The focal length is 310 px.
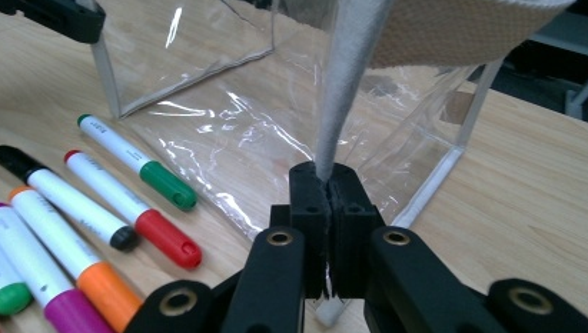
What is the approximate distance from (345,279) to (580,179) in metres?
0.301

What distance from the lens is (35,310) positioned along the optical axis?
0.535 feet

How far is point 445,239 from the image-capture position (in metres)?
0.214

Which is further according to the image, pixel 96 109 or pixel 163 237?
pixel 96 109

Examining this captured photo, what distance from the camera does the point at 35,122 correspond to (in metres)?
0.262

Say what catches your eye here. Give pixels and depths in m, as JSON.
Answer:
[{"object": "green-capped marker", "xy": [159, 182], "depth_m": 0.212}, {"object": "red-capped marker", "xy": [162, 242], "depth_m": 0.180}]

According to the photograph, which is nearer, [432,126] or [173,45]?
[432,126]

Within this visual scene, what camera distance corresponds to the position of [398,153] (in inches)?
10.72

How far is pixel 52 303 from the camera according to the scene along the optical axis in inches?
6.02

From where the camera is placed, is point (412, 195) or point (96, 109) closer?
point (412, 195)

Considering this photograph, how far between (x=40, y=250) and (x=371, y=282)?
0.623 feet

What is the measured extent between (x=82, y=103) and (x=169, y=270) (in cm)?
19.8

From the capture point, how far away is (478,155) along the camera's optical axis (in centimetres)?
27.9

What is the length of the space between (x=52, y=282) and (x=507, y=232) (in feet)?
0.939

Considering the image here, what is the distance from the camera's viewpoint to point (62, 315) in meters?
0.150

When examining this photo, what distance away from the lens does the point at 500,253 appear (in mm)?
209

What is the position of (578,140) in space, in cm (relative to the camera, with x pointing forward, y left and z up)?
(30.6, -28.2, 2.6)

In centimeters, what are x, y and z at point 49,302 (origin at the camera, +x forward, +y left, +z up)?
(15.3, 12.1, -6.7)
